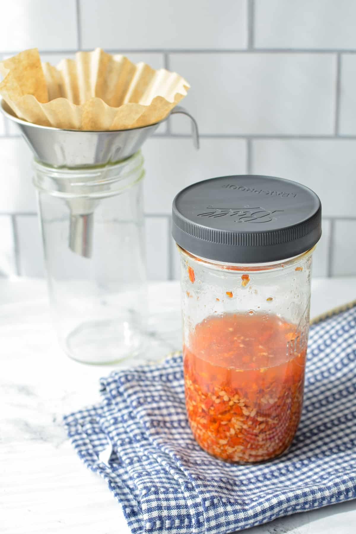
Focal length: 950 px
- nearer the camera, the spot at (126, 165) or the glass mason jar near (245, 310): glass mason jar near (245, 310)
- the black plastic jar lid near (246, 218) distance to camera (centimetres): 58
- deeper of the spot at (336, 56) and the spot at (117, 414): spot at (336, 56)
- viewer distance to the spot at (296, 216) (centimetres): 58
